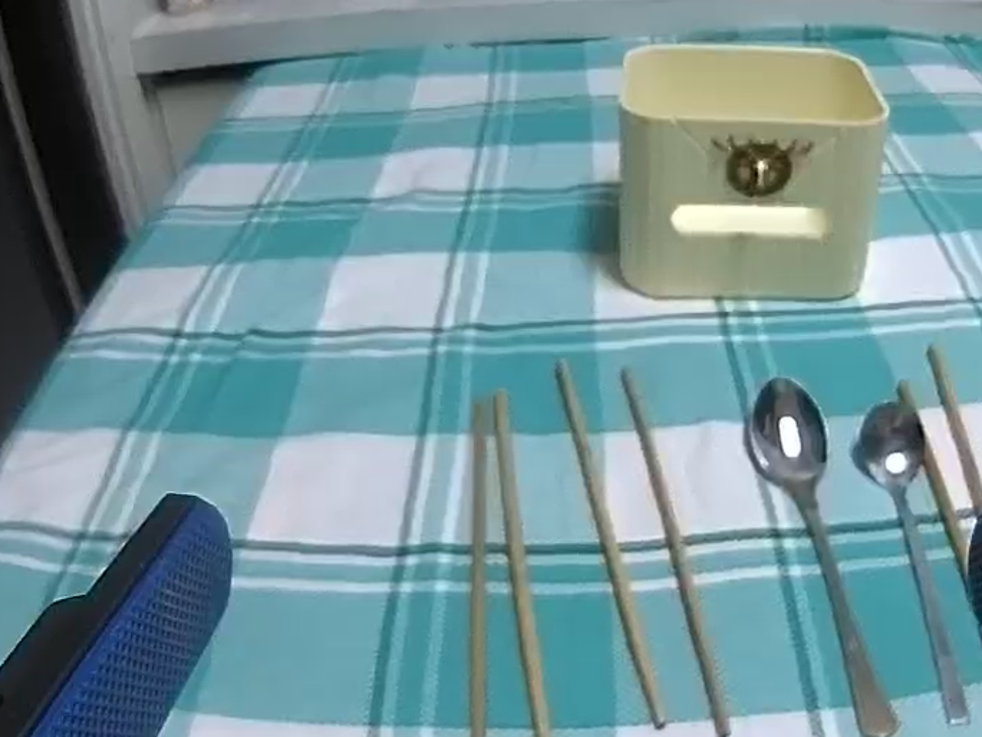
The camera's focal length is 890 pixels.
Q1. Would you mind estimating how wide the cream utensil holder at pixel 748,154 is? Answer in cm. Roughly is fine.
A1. 15cm

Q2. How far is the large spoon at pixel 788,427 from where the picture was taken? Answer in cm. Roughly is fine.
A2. 43cm

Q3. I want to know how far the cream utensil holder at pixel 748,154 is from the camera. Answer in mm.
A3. 504mm

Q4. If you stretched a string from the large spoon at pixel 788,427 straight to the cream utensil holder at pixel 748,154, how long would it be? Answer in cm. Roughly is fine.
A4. 16cm

